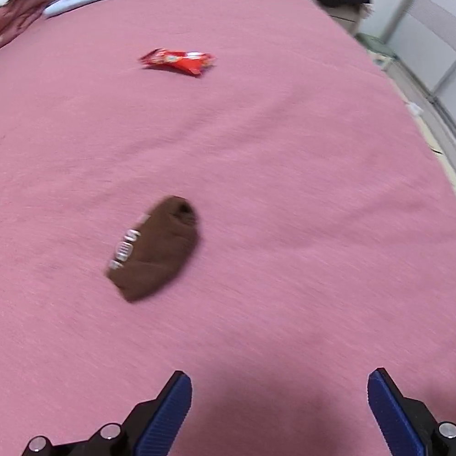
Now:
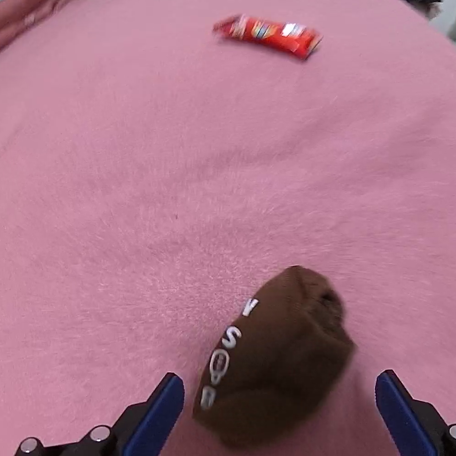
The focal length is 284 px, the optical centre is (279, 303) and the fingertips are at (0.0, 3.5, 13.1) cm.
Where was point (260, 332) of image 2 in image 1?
[147, 230]
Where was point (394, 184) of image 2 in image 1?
[248, 147]
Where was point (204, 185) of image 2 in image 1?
[124, 163]
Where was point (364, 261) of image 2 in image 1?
[215, 191]
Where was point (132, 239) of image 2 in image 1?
[83, 196]
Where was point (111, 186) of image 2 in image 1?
[70, 168]
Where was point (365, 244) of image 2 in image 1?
[217, 182]
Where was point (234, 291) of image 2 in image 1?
[137, 216]
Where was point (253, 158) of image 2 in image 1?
[155, 144]
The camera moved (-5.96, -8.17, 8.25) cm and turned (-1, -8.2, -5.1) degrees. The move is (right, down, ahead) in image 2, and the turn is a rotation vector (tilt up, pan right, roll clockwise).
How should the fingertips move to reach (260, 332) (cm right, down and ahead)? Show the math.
Match in image 1: (147, 230)
Lens distortion: too large to triangulate
Depth by eye ≈ 12.2 cm
Right of the camera = (x - centre x) * depth / focal length = (260 - 279) * 12.2 / 284 = -0.8 cm
Down from the camera = (y - centre y) * depth / focal length = (332 - 303) * 12.2 / 284 = 1.2 cm
Offset = (right, down, depth) - fingertips = (-0.8, 1.2, 12.2) - (0.0, 3.5, 13.1) = (-0.8, -2.3, -0.9) cm
Between the fingers? no
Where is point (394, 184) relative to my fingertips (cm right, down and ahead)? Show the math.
Match in image 1: (248, 147)
Lens distortion: too large to triangulate
Depth by eye ≈ 16.7 cm
Right of the camera ≈ 7.7 cm
Down from the camera ≈ -8.0 cm
Offset = (right, down, depth) - fingertips = (7.7, -8.0, 16.7) - (0.0, 3.5, 13.1) = (7.7, -11.5, 3.6) cm
Between the fingers? no
